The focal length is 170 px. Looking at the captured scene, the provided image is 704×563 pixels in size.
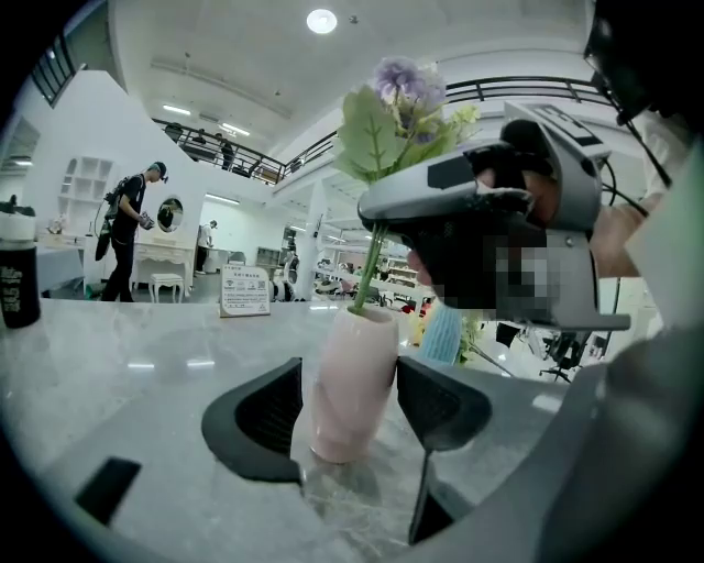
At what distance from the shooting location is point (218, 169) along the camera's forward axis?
306.2cm

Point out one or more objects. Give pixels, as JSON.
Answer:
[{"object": "pale pink vase", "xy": [352, 379]}, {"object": "green stem", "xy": [369, 265]}]

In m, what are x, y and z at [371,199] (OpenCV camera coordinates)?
(0.013, -0.052, 0.105)

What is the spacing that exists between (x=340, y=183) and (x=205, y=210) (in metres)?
3.90

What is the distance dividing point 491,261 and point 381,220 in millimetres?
75

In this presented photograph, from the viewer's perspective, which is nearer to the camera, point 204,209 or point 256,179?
point 204,209

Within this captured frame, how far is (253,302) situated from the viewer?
35.9 cm

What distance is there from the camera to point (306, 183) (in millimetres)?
3101

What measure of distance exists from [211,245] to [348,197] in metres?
4.07

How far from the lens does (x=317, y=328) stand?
377mm

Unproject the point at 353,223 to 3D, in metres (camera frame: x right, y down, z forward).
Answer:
(0.021, -0.851, 2.590)

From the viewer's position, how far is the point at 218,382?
14.2cm

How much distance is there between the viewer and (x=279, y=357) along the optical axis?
229mm

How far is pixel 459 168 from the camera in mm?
75

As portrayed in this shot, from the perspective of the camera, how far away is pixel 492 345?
0.40 metres

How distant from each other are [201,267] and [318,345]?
5.40 m

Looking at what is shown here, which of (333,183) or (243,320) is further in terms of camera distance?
(333,183)

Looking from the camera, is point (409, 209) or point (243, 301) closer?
point (409, 209)
